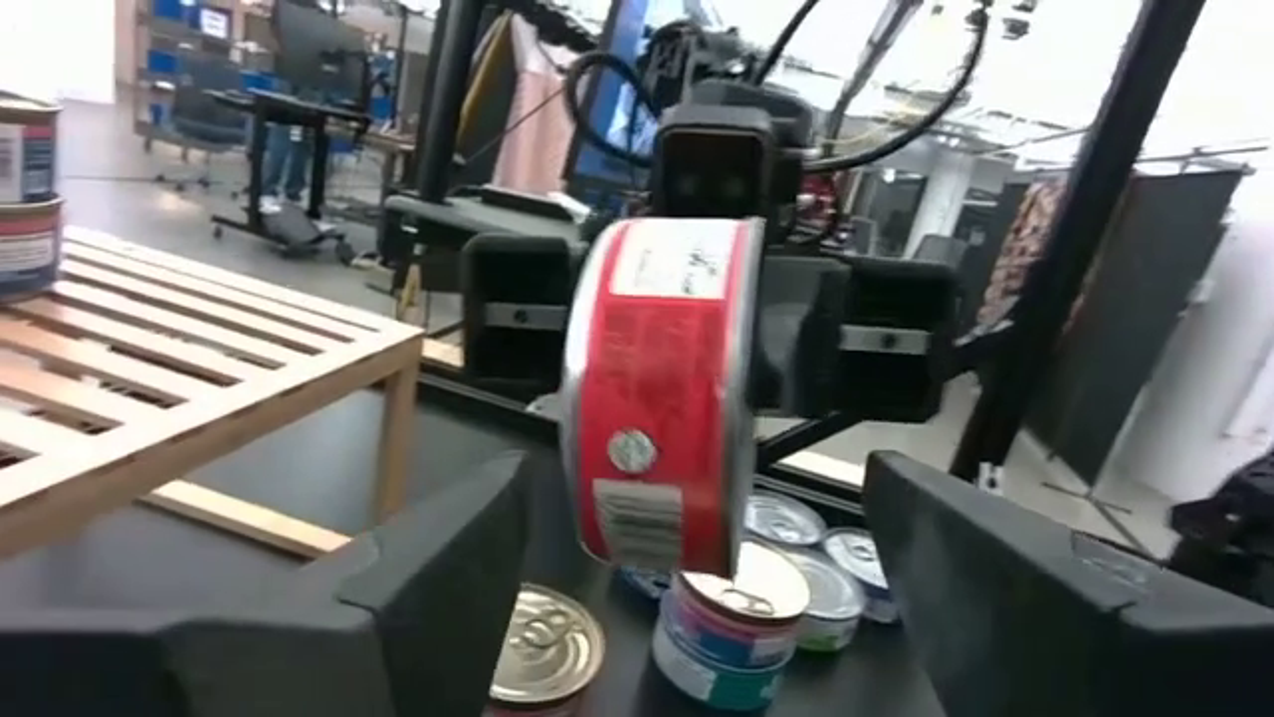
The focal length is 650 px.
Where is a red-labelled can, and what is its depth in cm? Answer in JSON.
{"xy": [657, 415], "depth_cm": 12.6}
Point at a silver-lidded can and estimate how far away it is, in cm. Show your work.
Location: (847, 544)
Edges: (839, 529), (895, 621)
Size in pixels = sqrt((895 - 839)**2 + (621 - 529)**2) = 108 px
True size ~ 8.7 cm
Depth = focal length * true size / size in pixels = 650 * 8.7 / 108 = 52.4 cm
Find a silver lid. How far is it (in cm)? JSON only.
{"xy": [554, 644], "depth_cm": 34.5}
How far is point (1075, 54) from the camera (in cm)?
381.8
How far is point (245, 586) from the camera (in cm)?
39.0
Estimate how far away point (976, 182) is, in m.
4.15
